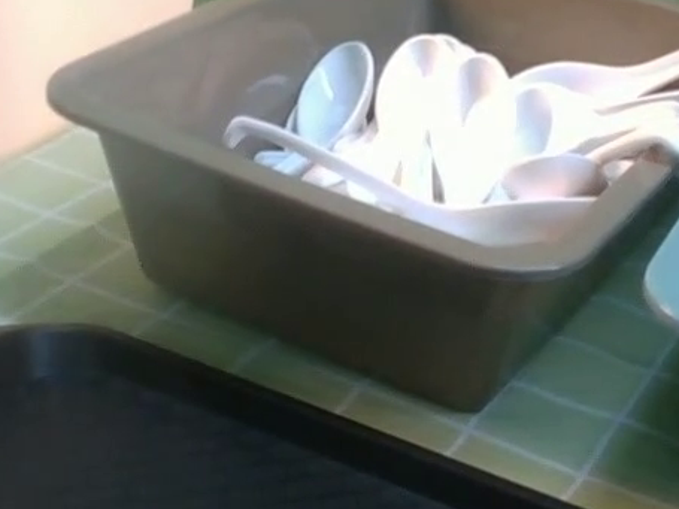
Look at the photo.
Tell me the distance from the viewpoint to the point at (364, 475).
I'd say 18.4 in.
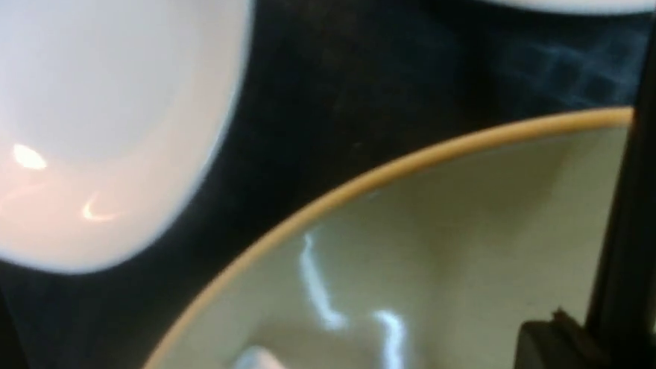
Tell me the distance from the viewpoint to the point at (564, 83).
I'd say 7.4 in.
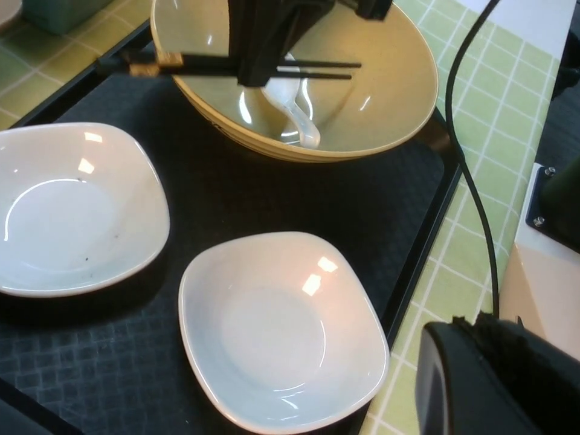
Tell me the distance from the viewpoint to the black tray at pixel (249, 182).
I'd say 16.6 in.
